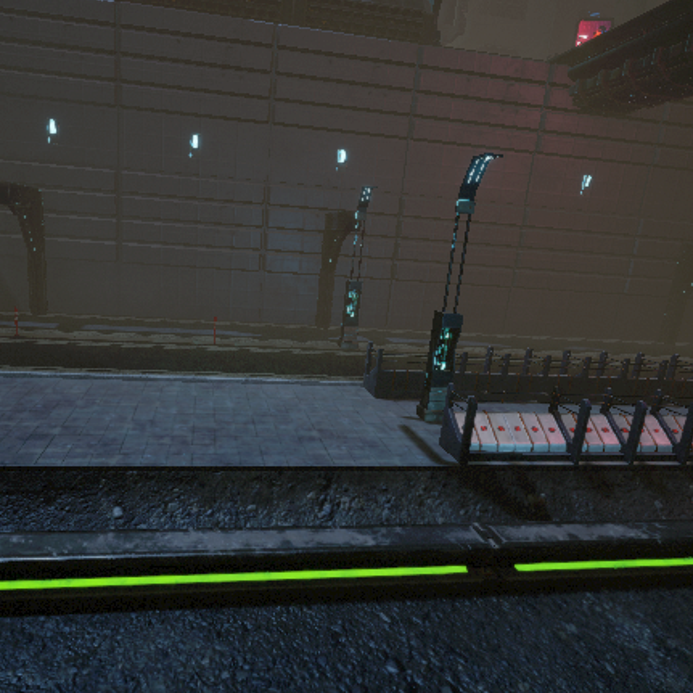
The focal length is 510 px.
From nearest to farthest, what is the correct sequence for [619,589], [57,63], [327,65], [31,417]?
[619,589]
[31,417]
[57,63]
[327,65]

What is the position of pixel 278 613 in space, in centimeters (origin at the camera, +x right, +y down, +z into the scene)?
(-95, 363, 678)

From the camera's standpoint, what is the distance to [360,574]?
296 inches

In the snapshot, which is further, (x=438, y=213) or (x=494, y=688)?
(x=438, y=213)

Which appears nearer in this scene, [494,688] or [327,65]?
[494,688]

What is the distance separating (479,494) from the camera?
9.67 meters

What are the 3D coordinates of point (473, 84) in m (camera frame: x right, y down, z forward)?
(5.19, -11.08, 23.08)

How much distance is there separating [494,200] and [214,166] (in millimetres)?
12668

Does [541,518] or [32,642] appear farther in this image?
[541,518]

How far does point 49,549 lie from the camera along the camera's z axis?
6.27 metres

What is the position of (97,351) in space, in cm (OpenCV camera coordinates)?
(-776, 16, 1510)

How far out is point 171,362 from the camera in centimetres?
1471

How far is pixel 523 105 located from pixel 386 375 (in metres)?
16.8

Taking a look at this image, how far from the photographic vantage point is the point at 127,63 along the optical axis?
19277mm

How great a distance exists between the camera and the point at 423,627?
6946 mm

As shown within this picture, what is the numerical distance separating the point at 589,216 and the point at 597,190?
1.25 m

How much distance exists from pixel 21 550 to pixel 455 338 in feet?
29.9

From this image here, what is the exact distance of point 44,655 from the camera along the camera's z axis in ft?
18.1

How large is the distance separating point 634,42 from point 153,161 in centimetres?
1859

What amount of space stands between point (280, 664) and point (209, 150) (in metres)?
19.7

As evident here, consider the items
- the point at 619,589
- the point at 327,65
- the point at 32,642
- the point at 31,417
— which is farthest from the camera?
the point at 327,65

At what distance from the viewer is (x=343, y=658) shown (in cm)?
621

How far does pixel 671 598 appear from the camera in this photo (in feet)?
27.6
